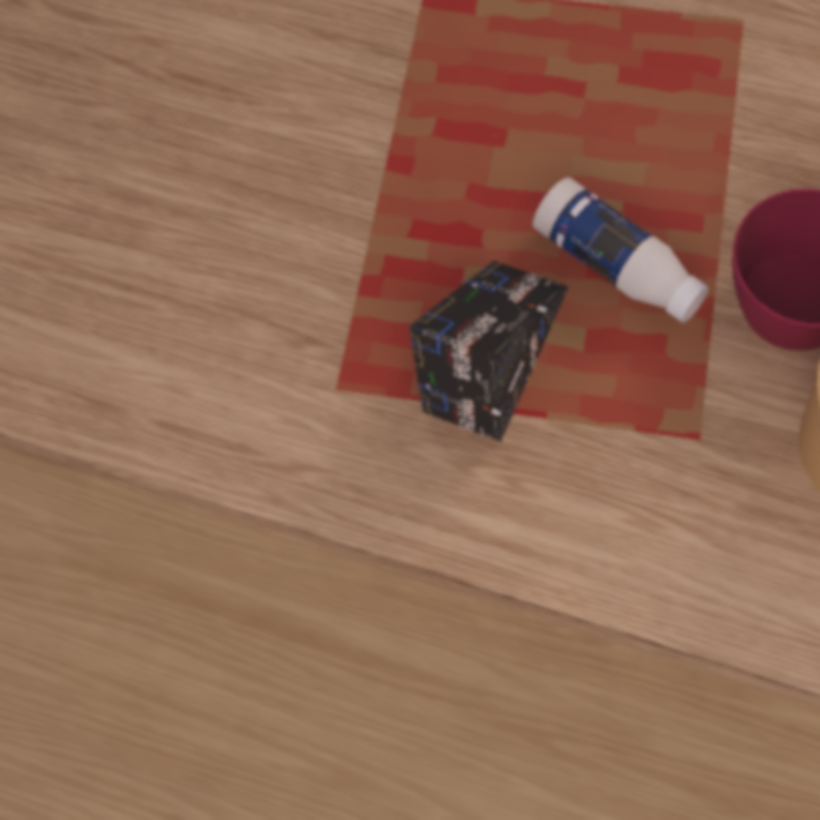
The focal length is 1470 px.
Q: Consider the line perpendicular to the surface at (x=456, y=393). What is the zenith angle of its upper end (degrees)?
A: 90
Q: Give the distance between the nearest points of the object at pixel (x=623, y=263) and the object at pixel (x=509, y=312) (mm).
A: 20
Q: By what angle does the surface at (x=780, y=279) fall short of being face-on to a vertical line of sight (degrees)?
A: 0
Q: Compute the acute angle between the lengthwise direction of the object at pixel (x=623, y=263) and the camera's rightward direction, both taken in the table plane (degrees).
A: 42
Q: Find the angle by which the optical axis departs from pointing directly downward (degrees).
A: 23
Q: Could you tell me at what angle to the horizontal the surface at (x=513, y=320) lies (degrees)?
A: 47
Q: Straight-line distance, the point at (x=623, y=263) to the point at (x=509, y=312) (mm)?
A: 100
